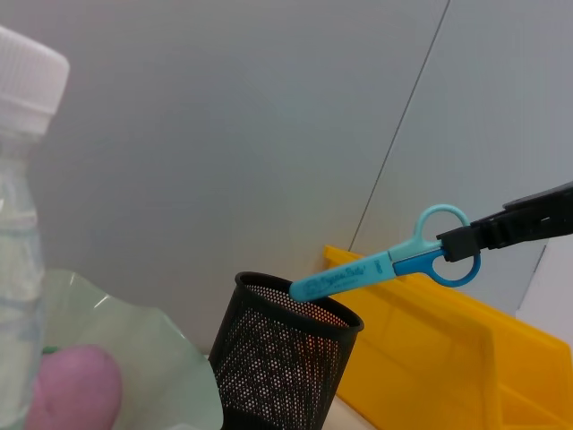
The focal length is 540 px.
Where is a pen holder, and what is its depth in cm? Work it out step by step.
Pixel: (281, 351)
Opposite edges: (215, 341), (338, 382)
Span in the image = sqrt((338 - 215)^2 + (382 - 341)^2) = 130 px
Real span: about 7.4 cm
Depth = focal length * real span / span in the image = 540 * 7.4 / 130 = 30.7 cm
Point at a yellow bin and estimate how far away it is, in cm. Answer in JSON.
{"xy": [440, 362], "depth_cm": 41.5}
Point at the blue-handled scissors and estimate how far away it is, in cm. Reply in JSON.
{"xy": [414, 255], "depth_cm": 32.1}
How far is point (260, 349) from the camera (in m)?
0.297
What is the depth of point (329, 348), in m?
0.298
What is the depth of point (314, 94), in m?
0.467
